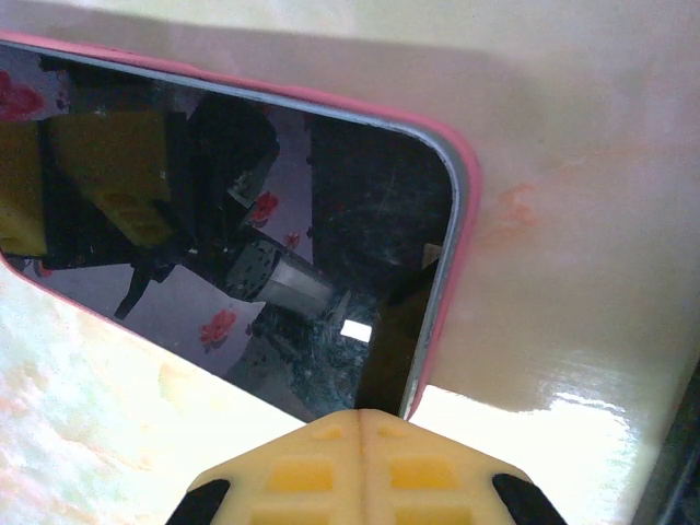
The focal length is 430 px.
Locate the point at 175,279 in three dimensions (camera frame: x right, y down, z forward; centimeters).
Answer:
(-5.1, 0.5, 12.2)

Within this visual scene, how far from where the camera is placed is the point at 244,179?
0.342ft

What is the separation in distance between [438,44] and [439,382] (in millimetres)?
74

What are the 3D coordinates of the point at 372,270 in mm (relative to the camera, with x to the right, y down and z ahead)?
(4, 2, 97)

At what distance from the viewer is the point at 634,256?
78mm

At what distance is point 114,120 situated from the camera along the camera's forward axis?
114 millimetres

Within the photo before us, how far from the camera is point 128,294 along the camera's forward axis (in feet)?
0.44

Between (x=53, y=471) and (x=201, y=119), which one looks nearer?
(x=201, y=119)

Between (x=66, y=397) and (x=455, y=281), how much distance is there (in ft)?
0.55

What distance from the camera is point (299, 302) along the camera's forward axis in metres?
0.11

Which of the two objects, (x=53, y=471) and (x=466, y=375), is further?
(x=53, y=471)

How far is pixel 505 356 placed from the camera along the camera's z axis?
0.09 meters

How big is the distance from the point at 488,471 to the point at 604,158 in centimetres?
5.7

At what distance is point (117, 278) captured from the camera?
0.431 ft

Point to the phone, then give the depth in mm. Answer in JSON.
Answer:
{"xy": [273, 219], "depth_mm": 104}

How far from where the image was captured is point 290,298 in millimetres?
109

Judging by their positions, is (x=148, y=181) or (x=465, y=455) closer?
(x=465, y=455)

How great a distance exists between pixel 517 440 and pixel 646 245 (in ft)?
0.17
